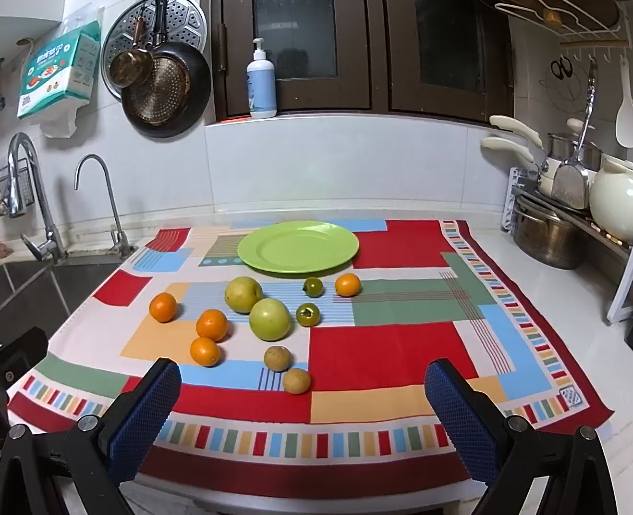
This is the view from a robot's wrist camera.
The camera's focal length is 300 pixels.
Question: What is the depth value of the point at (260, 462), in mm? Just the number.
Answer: 198

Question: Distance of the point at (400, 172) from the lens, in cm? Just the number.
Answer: 62.2

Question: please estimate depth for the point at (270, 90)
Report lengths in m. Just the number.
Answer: 0.555

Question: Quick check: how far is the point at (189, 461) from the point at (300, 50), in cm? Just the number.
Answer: 75.5

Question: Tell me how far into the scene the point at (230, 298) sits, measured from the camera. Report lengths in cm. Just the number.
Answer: 36.7

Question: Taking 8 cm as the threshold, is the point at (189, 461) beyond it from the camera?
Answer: yep

